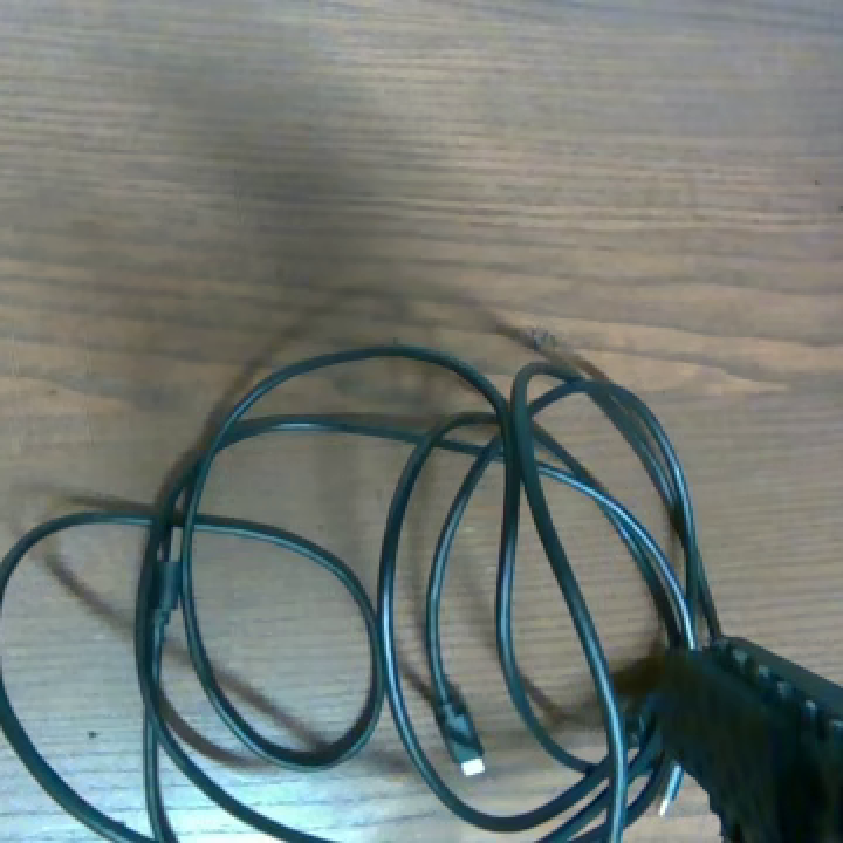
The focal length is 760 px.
The fingertips will meet the small plug near x=457, y=727 after a gripper-frame move of 5.3 centimeters to the right, 15.1 centimeters down and 13.1 centimeters forward.
